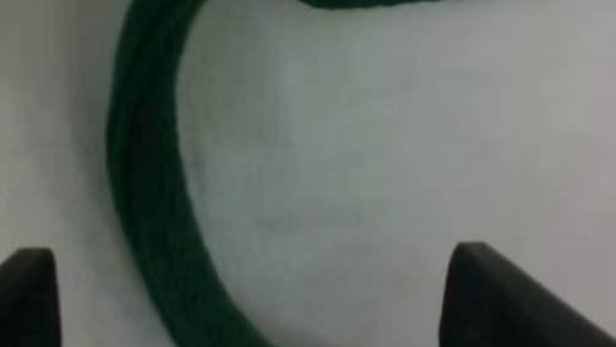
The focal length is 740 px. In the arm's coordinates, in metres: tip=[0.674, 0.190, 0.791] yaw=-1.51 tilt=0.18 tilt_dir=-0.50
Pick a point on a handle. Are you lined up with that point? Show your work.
Handle: pixel (145, 174)
Going straight down, the gripper lands at: (226, 199)
Offset right in the image ≈ -0.019 m
Offset up in the image ≈ 0.007 m
Image right, in the arm's axes = (cos(yaw), sin(yaw)) = (cos(-1.51), sin(-1.51)) = (0.061, -0.998)
Image up, in the arm's axes = (-sin(yaw), cos(yaw)) = (0.998, 0.061)
Move = offset right · image right + offset up · image up = -0.019 · (0.061, -0.998) + 0.007 · (0.998, 0.061) = (0.006, 0.019) m
Goal = tip + move = (0.674, 0.190) + (0.006, 0.019) = (0.680, 0.209) m
Length of the move = √(0.006² + 0.019²) = 0.01992 m
Lined up (within 0.02 m)? 0.01992 < 0.02, so yes
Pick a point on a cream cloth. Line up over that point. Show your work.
Cream cloth: pixel (359, 150)
Going straight down, the gripper lands at: (226, 199)
Offset right in the image ≈ 0.030 m
Offset up in the image ≈ 0.011 m
Image right, in the arm's axes = (cos(yaw), sin(yaw)) = (cos(-1.51), sin(-1.51)) = (0.061, -0.998)
Image up, in the arm's axes = (-sin(yaw), cos(yaw)) = (0.998, 0.061)
Move = offset right · image right + offset up · image up = 0.030 · (0.061, -0.998) + 0.011 · (0.998, 0.061) = (0.013, -0.029) m
Goal = tip + move = (0.674, 0.190) + (0.013, -0.029) = (0.687, 0.161) m
Length of the move = √(0.013² + (-0.029)²) = 0.032 m
Lined up to begin with (within 0.02 m)? 0.032 ≥ 0.02, so no
